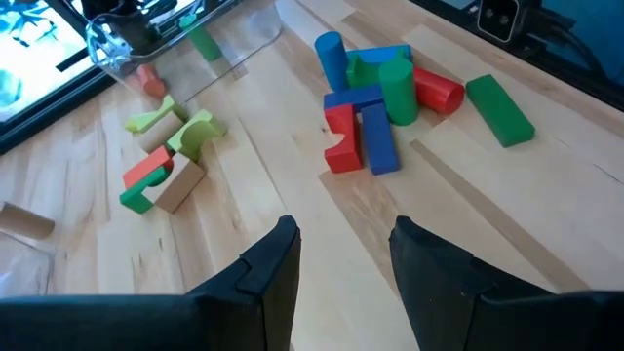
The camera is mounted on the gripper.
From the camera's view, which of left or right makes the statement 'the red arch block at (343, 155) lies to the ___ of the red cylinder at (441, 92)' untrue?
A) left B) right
B)
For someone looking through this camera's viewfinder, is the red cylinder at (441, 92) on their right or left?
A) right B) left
A)
